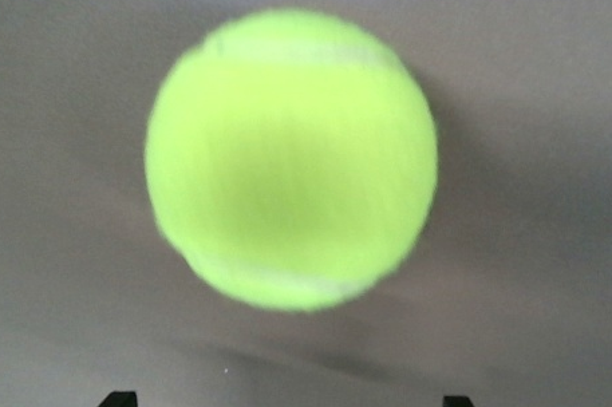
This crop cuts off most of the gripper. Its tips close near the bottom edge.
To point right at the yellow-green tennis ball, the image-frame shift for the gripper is up.
